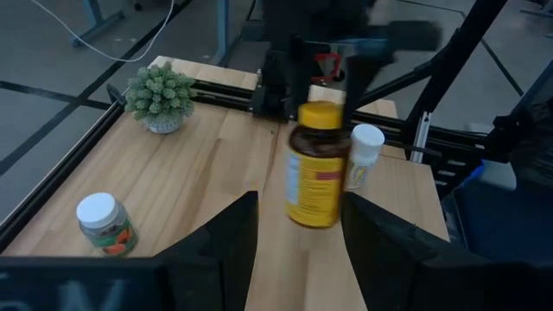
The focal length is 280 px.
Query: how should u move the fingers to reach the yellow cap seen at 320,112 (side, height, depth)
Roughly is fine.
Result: Right by 30mm, up by 3mm, forward by 178mm.
